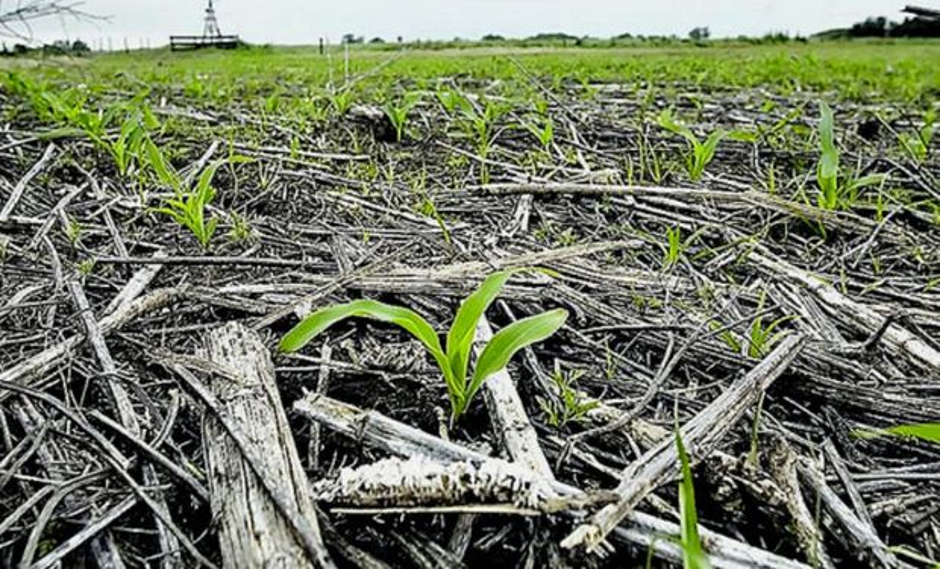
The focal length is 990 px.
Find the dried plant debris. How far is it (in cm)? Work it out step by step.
Pixel: (435, 484)
Opposite edges: (314, 484), (560, 496)
Apparent size = √((560 - 314)² + (496 - 484)²) = 246 px
True size ≈ 11.4 cm
Depth = focal length × true size / apparent size = 990 × 11.4 / 246 = 45.9 cm
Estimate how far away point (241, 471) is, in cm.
48.3
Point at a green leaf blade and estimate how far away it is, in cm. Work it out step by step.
Pixel: (470, 322)
Opposite edges: (451, 367), (495, 273)
Apparent size = √((495 - 451)² + (367 - 273)²) = 104 px
True size ≈ 5.6 cm
Depth = focal length × true size / apparent size = 990 × 5.6 / 104 = 53.3 cm
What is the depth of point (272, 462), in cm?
48.6
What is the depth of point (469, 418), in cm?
56.6
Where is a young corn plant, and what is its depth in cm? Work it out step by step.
Pixel: (457, 337)
Opposite edges: (293, 328), (548, 337)
Apparent size = √((548 - 293)² + (337 - 328)²) = 255 px
True size ≈ 13.9 cm
Depth = focal length × true size / apparent size = 990 × 13.9 / 255 = 54.0 cm
